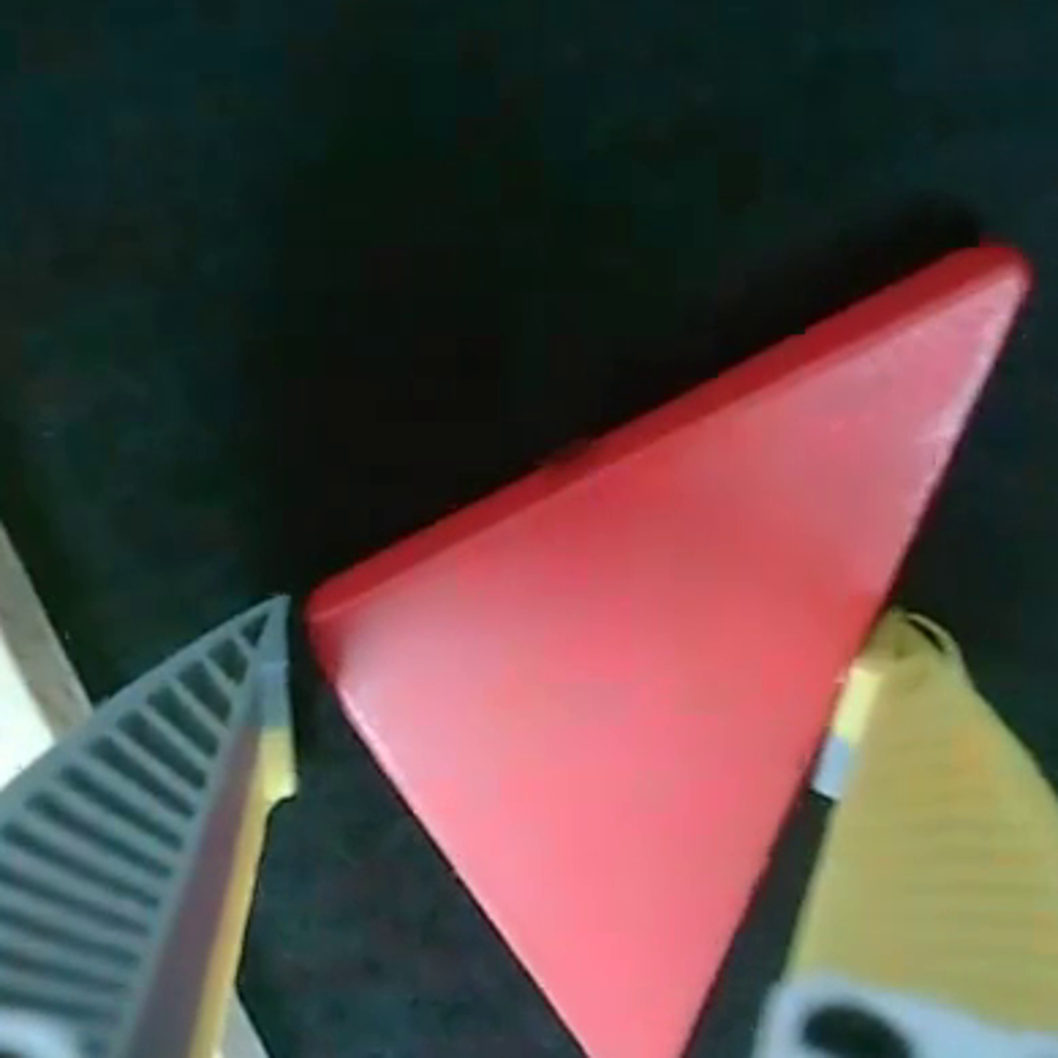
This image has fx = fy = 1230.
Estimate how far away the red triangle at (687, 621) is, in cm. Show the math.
True span: about 3.8 cm
Endpoints: (453, 515), (832, 687)
Apparent span = sqrt((832 - 453)^2 + (687 - 515)^2) = 416 px
Distance from the camera = focal length * true span / apparent span = 1230 * 3.8 / 416 = 11.2 cm
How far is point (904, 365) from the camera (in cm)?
10.0
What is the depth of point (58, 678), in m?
0.125
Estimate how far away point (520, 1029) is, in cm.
13.9
